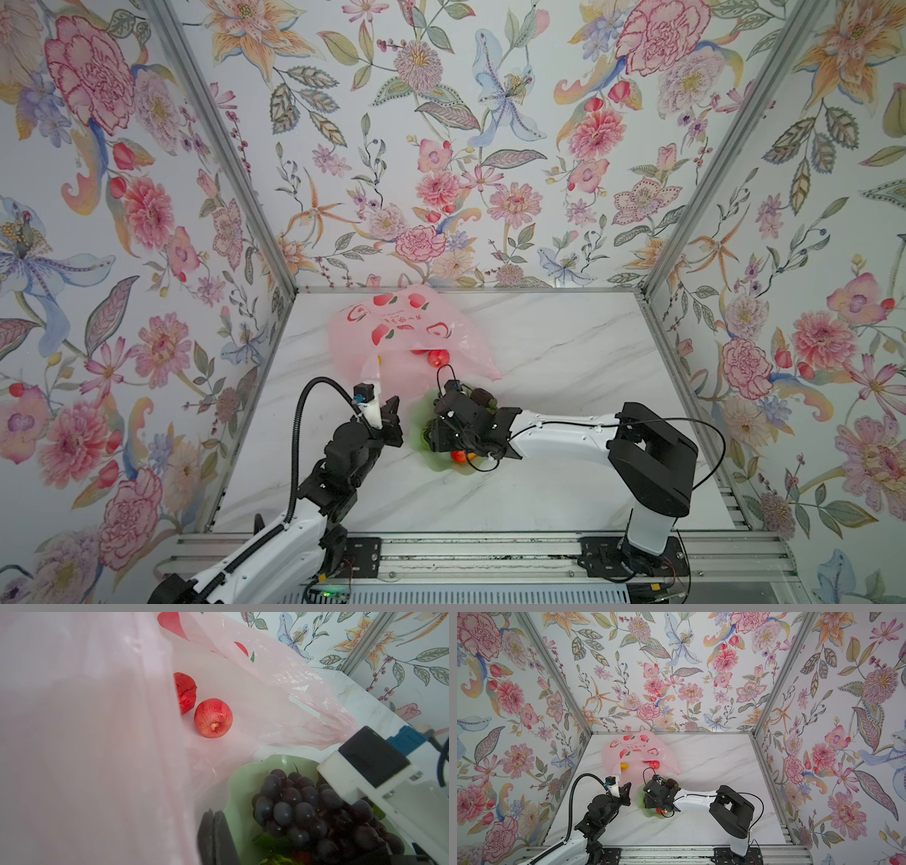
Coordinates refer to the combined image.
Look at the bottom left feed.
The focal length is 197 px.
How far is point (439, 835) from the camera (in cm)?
12.0
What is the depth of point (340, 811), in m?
0.176
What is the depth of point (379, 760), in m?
0.128
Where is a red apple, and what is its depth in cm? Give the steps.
Location: (213, 718)
Opposite edges: (213, 698), (213, 738)
Size in the image = 738 - 698 = 40 px
True size ≈ 6.0 cm
Depth = focal length · true size / size in the image = 197 · 6.0 / 40 = 29.6 cm
